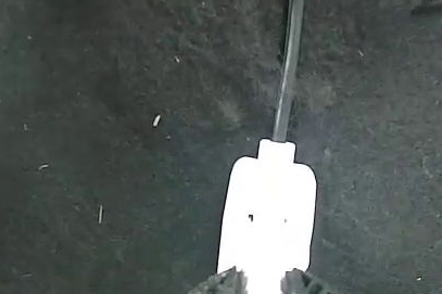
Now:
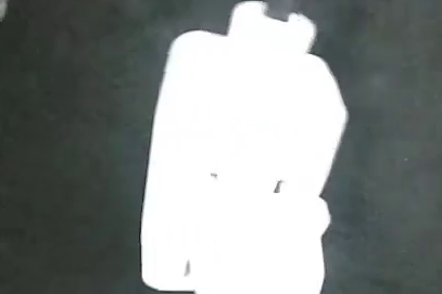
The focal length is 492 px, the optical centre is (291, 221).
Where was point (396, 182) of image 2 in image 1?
[380, 227]
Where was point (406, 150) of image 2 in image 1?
[386, 208]
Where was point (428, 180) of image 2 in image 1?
[399, 226]
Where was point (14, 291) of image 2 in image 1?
out of view
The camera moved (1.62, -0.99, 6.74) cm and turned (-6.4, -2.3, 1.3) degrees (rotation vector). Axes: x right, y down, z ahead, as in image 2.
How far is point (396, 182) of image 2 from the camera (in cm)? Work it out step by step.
Match in image 1: (380, 227)
Lens distortion: small
With the camera's turn undone = (380, 227) rotated by (6.4, 2.3, -1.3) degrees = (401, 169)
Parallax in y = 169 - 182 = -13 px
Pixels from centre = 169 - 221 = -52 px
Depth = (focal length * move down - pixels from centre * move ahead) / parallax = (492 * (-0.99) - (-52) * 6.74) / (-13) = (-487.08 - (-350.48)) / (-13) = -136.6 / (-13) = 10.5 cm
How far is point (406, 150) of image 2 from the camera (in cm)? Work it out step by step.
Match in image 1: (386, 208)
Lens distortion: small
With the camera's turn undone = (386, 208) rotated by (6.4, 2.3, -1.3) degrees = (407, 150)
Parallax in x = 407 - 406 = 1 px, too small to triangulate
Depth by eye: about 10.9 cm
